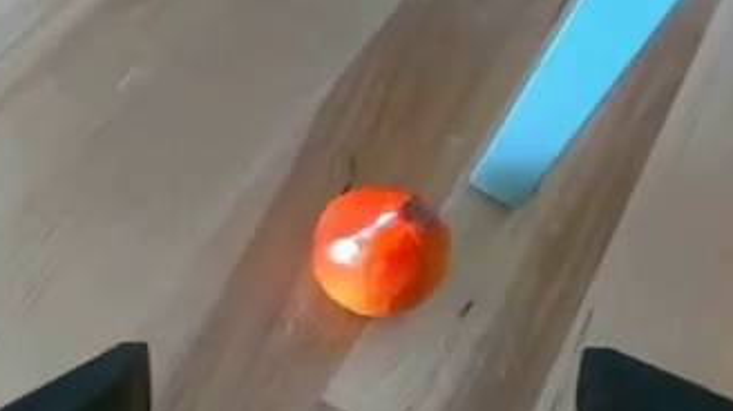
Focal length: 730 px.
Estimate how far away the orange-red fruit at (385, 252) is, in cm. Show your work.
Real size ≈ 3.0 cm
Edge pixels: (313, 252), (448, 252)
Apparent size = 448 − 313 = 135 px
Distance = focal length × real size ÷ apparent size = 730 × 3.0 ÷ 135 = 16.2 cm
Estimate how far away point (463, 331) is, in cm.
17.8
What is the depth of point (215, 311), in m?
0.17
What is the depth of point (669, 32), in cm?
23.6
